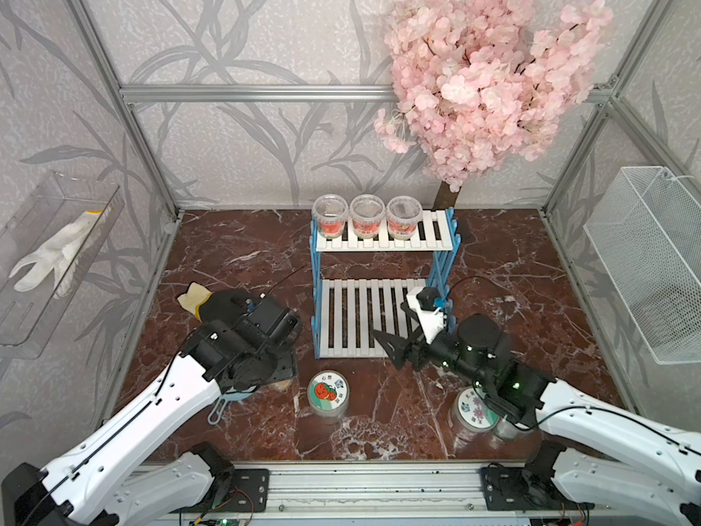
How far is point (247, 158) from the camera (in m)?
1.135
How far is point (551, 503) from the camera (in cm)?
65.8
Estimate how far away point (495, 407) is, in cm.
58.5
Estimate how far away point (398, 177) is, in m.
1.195
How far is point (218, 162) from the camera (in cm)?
114.2
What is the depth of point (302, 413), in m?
0.844
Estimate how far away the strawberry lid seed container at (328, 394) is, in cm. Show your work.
Physical span ≈ 9.8 cm
Opposite edges: (328, 369), (328, 420)
Apparent span = 420 − 369 = 51 px
Focal length ≈ 400 px
Depth = focal length × physical span / apparent span = 400 × 9.8 / 51 = 76.9 cm
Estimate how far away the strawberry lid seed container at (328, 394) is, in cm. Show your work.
Physical span ≈ 8.7 cm
Opposite edges: (306, 394), (350, 394)
Apparent span = 350 − 306 = 44 px
Depth = focal length × physical span / apparent span = 400 × 8.7 / 44 = 79.1 cm
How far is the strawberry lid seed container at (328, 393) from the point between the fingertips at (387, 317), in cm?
19.9
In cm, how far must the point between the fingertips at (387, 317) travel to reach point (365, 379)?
22.5
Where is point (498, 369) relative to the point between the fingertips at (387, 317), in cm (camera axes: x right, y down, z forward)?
14.1, 4.2, -17.5
